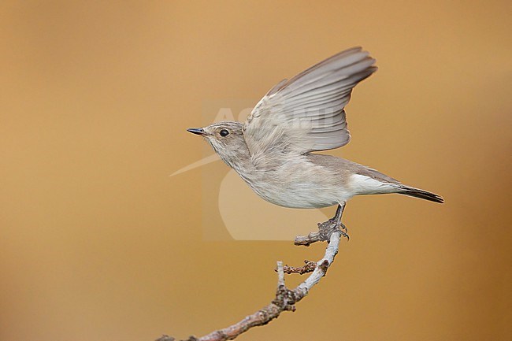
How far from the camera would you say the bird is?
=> 42.1 cm
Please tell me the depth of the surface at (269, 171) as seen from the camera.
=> 42.3 cm
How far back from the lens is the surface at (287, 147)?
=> 42.5 cm
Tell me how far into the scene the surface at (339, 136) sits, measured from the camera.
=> 42.1 cm
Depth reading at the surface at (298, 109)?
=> 40.6 cm
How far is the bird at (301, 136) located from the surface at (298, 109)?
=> 2.0 cm
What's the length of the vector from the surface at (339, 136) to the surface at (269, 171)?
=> 4.1 cm
